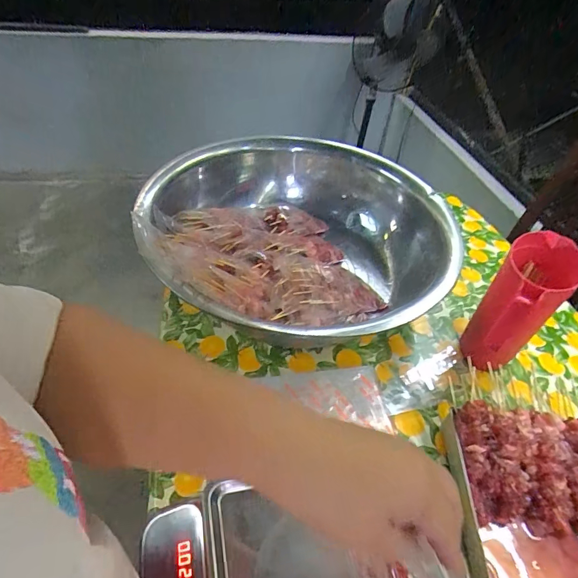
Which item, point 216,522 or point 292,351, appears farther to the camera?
point 292,351

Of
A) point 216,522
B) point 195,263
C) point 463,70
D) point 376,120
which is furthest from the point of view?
point 376,120

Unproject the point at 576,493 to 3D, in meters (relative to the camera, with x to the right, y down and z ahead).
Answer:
(0.393, 0.279, 0.566)

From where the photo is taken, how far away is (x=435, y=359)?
0.77m

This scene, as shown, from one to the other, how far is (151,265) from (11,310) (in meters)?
0.37

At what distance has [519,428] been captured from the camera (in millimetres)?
591

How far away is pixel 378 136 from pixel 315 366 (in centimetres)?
202.2

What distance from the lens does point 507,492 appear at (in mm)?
563

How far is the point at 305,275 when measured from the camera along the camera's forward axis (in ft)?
2.50

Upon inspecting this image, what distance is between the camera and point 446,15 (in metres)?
1.95

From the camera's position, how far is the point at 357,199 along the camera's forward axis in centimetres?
94.7

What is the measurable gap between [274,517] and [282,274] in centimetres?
40.5

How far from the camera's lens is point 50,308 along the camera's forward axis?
1.022 feet

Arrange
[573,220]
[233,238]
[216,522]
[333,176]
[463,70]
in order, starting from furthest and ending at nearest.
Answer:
[463,70] > [573,220] > [333,176] > [233,238] > [216,522]

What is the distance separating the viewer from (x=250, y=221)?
0.89 m

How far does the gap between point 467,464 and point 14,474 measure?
57.5cm

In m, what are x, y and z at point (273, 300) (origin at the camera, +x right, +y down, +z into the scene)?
(-0.027, 0.020, 0.729)

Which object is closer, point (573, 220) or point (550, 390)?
point (550, 390)

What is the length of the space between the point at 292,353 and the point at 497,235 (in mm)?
683

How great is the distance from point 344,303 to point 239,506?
1.299ft

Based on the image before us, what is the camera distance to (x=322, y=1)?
1719 millimetres

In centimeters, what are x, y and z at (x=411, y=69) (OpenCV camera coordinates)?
(59.5, -106.4, 200.2)

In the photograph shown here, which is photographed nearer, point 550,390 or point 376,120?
point 550,390
